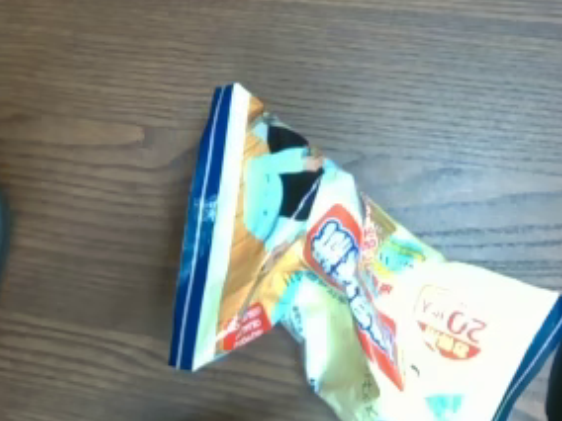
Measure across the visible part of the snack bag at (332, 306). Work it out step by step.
Real span ≈ 18.1 cm
Edges: (189, 214), (506, 417)
Span in pixels = √((506 - 189)² + (417 - 214)²) = 376 px
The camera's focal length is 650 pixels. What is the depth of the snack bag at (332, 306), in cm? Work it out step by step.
Distance = focal length × real span / span in pixels = 650 × 18.1 / 376 = 31.3 cm
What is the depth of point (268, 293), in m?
0.297
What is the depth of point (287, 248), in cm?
29.1
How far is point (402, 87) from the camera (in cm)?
38.0
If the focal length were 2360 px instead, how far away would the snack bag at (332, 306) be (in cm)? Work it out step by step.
Distance = focal length × real span / span in pixels = 2360 × 18.1 / 376 = 113.6 cm
